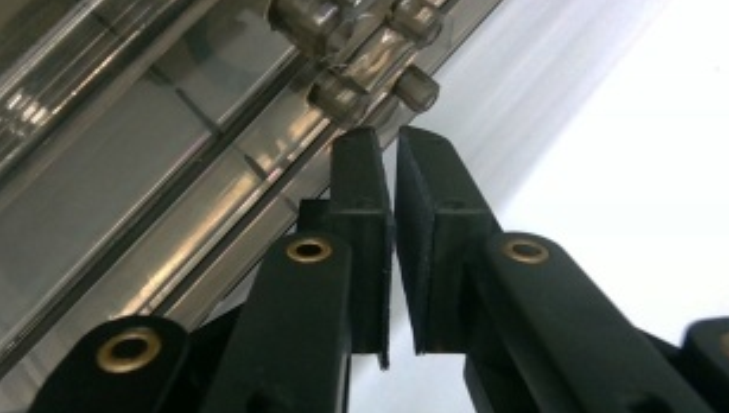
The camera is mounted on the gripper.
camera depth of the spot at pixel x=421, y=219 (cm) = 8.5
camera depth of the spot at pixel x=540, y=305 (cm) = 6.4
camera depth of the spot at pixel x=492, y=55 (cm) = 17.0
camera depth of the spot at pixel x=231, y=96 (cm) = 9.1
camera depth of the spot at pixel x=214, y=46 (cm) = 7.9
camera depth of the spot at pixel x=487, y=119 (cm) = 16.5
